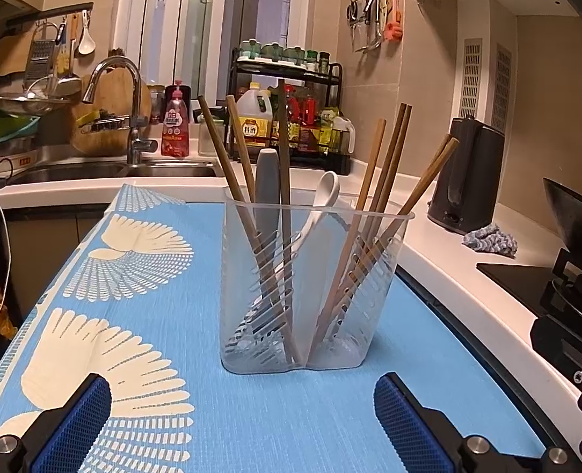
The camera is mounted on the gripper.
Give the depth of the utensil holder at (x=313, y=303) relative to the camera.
26.4 centimeters
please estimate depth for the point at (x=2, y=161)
75.9 centimeters
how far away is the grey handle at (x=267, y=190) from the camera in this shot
21.8 centimeters
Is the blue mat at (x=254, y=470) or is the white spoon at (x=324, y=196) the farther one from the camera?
The white spoon
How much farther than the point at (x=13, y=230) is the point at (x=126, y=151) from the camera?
47.8 centimeters
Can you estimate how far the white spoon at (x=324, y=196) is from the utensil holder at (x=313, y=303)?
8.7 centimeters
